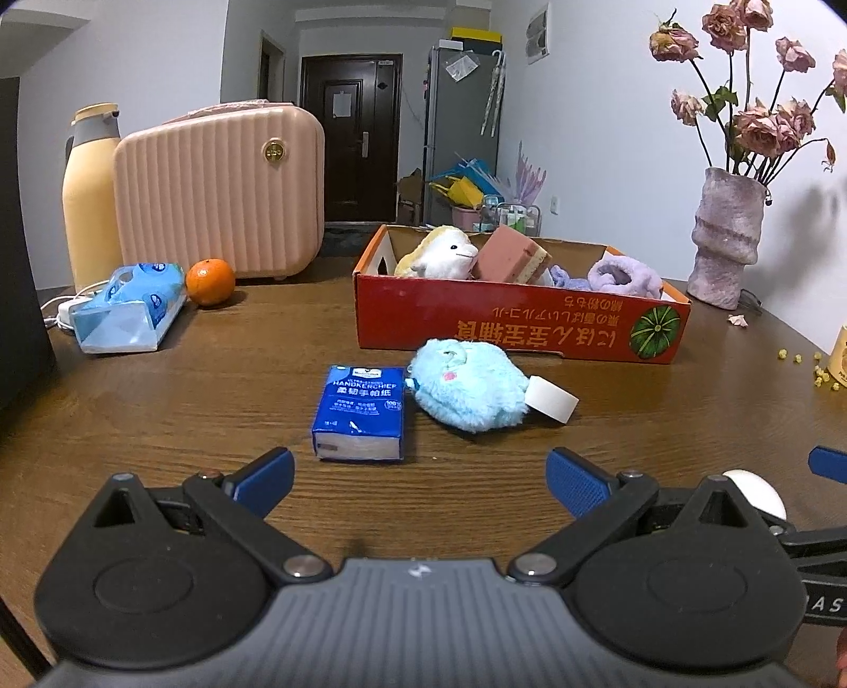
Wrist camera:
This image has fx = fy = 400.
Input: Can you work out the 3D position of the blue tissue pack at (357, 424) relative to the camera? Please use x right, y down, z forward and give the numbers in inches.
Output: -1.5, 1.6, 8.9
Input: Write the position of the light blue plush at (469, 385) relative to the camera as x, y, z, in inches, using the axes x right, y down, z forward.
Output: 1.2, 0.8, 9.9
